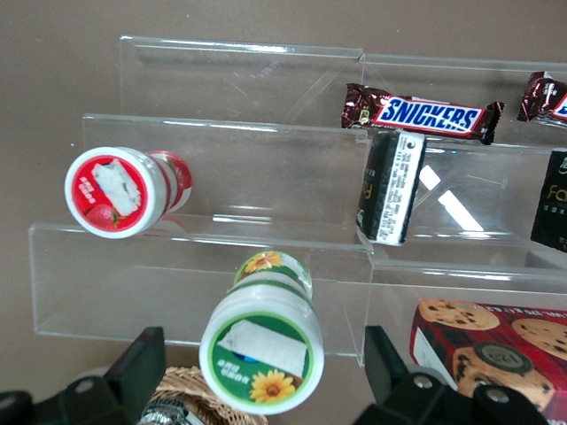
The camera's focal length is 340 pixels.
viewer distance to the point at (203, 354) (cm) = 14.7
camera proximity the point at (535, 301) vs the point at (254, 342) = point at (254, 342)
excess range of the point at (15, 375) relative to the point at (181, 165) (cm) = 13.8
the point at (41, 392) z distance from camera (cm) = 41.2
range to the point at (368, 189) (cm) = 24.4
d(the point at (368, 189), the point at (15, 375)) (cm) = 47.1
